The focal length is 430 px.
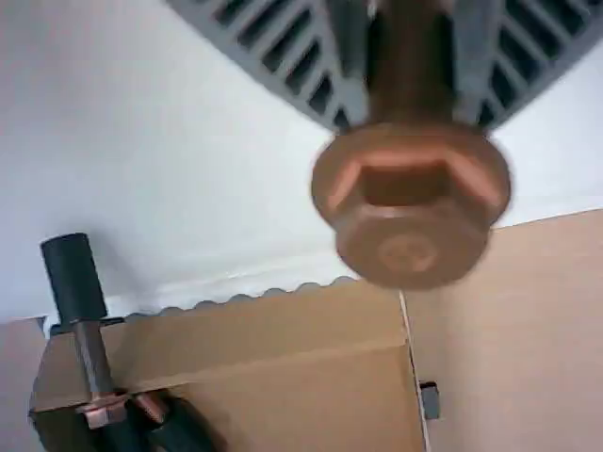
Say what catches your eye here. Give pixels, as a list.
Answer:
- copper bolt (410, 201)

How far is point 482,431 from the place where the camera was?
0.266 metres

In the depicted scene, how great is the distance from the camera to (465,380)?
0.864 feet
